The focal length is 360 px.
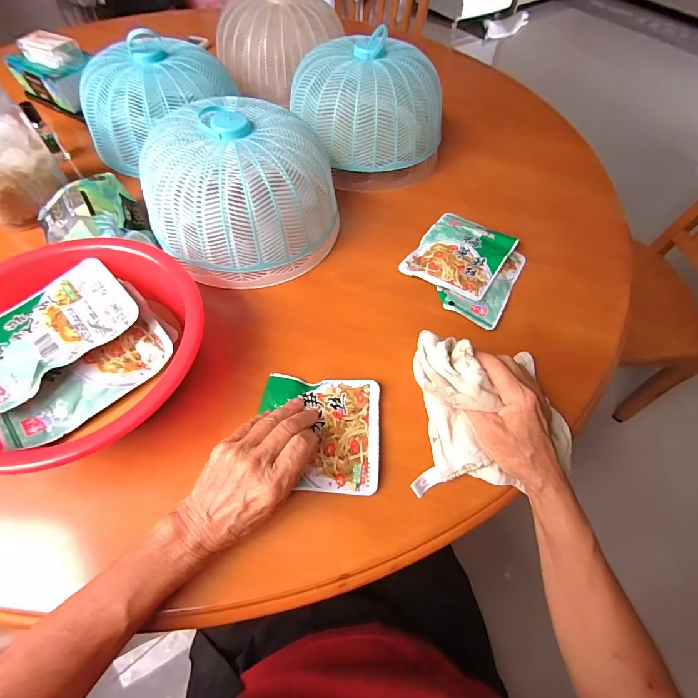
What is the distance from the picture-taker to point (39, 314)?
0.34 meters

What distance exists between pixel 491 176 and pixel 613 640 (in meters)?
0.56

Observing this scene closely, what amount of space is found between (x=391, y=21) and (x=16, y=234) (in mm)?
1656

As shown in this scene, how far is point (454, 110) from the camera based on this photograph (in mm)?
623

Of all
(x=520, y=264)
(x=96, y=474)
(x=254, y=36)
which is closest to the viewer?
(x=96, y=474)

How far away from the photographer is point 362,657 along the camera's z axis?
37.4 cm

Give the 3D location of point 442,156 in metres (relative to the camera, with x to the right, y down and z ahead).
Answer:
(0.151, -0.312, 0.580)

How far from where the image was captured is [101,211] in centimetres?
41.4

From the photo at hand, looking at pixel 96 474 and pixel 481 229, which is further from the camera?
pixel 481 229

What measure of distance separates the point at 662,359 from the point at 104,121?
4.132ft

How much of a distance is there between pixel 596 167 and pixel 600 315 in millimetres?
275

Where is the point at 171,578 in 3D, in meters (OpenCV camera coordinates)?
(-0.127, 0.164, 0.256)

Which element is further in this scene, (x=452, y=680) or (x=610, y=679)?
(x=452, y=680)

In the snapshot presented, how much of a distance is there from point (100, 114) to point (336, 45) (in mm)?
347

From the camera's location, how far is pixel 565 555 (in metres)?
0.30

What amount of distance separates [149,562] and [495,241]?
1.670 ft

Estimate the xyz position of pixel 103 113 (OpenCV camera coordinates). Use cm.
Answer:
(-33.9, -32.5, 49.6)

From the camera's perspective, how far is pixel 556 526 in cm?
29.9

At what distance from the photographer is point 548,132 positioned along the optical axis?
0.58 m

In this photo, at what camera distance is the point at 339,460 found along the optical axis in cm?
33.6

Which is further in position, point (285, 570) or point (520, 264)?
point (520, 264)

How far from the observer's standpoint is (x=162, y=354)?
339 millimetres

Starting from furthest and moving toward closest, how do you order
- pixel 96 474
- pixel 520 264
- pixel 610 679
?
pixel 520 264 → pixel 96 474 → pixel 610 679
